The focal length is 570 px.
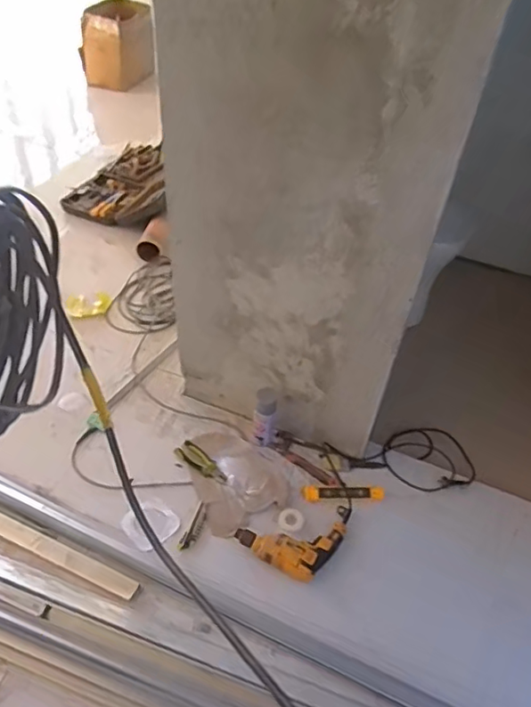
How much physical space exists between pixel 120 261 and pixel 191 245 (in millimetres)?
932

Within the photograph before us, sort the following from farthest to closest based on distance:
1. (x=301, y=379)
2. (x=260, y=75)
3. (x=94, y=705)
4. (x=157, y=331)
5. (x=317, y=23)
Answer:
(x=157, y=331)
(x=301, y=379)
(x=94, y=705)
(x=260, y=75)
(x=317, y=23)

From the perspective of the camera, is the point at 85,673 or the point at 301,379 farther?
the point at 301,379

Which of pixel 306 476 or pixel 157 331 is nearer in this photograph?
pixel 306 476

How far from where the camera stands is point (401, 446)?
5.905 feet

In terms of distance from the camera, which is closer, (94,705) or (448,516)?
(94,705)

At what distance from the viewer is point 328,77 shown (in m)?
1.093

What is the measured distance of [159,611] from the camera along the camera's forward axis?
1.362m

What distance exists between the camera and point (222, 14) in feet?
3.597

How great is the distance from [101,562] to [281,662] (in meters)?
0.500

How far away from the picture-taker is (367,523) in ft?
4.963

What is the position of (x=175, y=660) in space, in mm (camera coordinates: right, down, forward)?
(-208, 706, 1307)

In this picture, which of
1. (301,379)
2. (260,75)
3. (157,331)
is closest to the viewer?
(260,75)

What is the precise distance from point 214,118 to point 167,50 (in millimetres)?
161

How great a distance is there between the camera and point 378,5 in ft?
3.208

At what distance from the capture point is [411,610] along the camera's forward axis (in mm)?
1322

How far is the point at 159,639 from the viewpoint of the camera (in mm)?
1330

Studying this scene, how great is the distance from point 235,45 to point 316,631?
1.303 meters

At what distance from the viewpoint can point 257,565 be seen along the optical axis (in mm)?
1444

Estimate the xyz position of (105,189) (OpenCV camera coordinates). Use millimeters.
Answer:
(-763, -785, 2713)

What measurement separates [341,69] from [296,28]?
110 millimetres

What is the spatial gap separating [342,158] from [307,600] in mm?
1036

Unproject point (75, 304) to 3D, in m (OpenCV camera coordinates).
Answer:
(-0.701, -0.179, 2.095)
